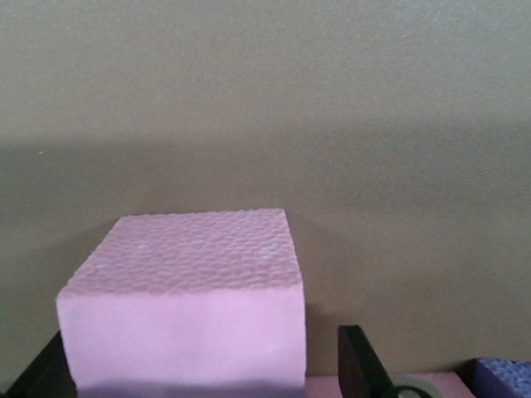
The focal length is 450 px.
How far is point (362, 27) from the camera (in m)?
0.148
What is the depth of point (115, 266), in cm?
12.1
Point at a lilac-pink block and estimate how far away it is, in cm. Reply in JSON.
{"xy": [182, 314], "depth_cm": 10.5}
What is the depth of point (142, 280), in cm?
11.2
